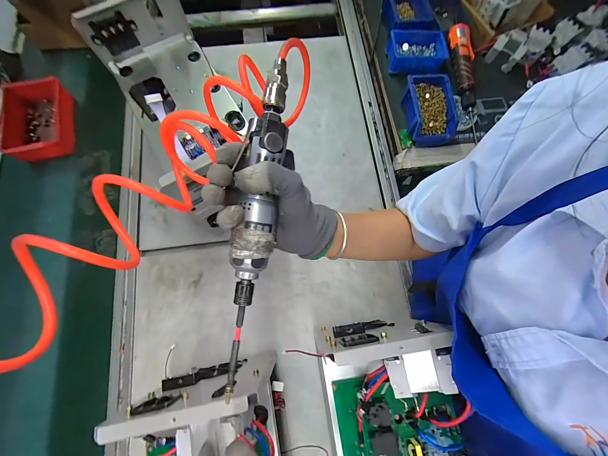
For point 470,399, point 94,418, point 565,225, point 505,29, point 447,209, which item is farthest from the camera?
point 505,29

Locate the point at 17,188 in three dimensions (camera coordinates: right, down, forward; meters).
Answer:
(-0.680, -0.094, 0.631)

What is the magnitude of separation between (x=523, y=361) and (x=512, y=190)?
0.456 ft

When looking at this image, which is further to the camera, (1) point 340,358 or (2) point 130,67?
(2) point 130,67

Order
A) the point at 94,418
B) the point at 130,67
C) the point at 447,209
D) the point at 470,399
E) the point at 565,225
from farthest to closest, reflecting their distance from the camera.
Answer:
1. the point at 94,418
2. the point at 130,67
3. the point at 447,209
4. the point at 470,399
5. the point at 565,225

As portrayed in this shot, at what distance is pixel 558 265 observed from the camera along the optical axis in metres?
0.181

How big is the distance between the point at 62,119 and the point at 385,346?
0.873 m

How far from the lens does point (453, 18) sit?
795mm

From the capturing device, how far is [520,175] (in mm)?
215

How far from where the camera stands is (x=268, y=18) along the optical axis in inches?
34.72

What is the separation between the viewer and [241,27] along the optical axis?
0.916m

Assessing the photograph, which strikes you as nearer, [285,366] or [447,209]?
[447,209]

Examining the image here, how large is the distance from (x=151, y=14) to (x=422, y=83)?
0.606 meters

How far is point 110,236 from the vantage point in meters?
0.626

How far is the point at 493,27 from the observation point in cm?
72.9

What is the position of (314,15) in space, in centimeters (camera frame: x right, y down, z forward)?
(3.5, -68.0, 85.0)

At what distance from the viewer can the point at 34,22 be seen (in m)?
0.700

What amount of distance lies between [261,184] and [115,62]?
1.815 feet

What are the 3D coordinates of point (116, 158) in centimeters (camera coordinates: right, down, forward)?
(-56.1, -20.7, 79.7)

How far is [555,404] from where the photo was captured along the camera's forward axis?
0.193 m

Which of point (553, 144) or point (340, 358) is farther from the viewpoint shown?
point (340, 358)

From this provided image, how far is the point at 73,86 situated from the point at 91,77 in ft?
0.237

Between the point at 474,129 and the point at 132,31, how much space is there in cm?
80.4
